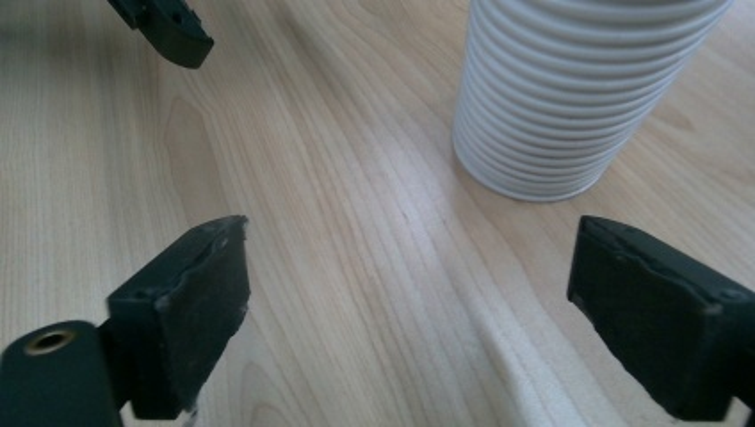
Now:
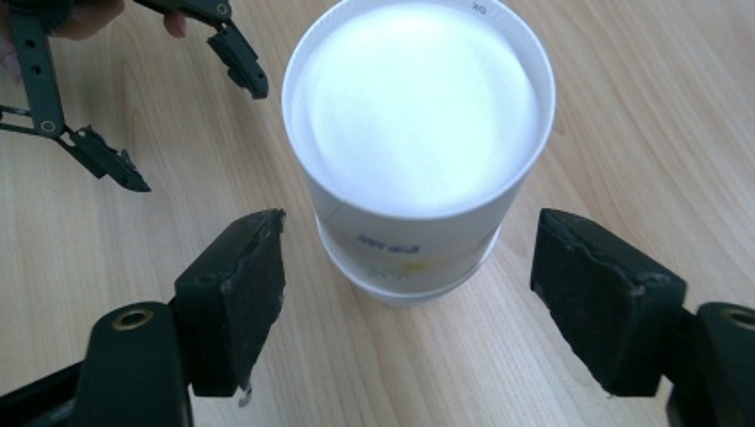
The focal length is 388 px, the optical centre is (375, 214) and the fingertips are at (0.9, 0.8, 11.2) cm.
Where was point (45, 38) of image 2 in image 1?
out of view
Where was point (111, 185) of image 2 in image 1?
[125, 113]
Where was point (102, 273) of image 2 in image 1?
[104, 205]
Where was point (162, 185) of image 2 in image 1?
[194, 105]
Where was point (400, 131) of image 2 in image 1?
out of view
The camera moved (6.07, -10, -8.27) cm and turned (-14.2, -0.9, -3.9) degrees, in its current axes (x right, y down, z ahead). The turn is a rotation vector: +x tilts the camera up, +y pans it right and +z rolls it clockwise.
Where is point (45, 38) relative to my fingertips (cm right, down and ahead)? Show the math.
Same point in image 1: out of view, so can't triangulate
Depth ≈ 16.7 cm
Right of the camera ≈ -14.4 cm
Down from the camera ≈ -7.7 cm
Offset = (right, down, depth) - fingertips = (-14.4, -7.7, 16.7) - (0.9, 0.8, 11.2) = (-15.3, -8.5, 5.5) cm
Would the fingertips close on that exact spot? no
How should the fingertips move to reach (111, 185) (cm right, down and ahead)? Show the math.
Same point in image 1: (125, 113)
Lens distortion: small
Without the rotation = (125, 113) rotated by (14.2, 0.9, 3.9) degrees = (118, -17)
Shift in y = -17 - 185 = -202 px
Pixels from centre = -17 - 214 = -231 px
Depth = (focal length × move down - pixels from centre × move ahead) / shift = (388 × (-10) - (-231) × (-8.27)) / (-202) = (-3880 - 1910.37) / (-202) = -5790.37 / (-202) = 28.7 cm
Right of the camera ≈ -19.8 cm
Down from the camera ≈ -2.2 cm
Offset = (right, down, depth) - fingertips = (-19.8, -2.2, 28.7) - (0.9, 0.8, 11.2) = (-20.7, -3.0, 17.5) cm
Would the fingertips close on that exact spot? no
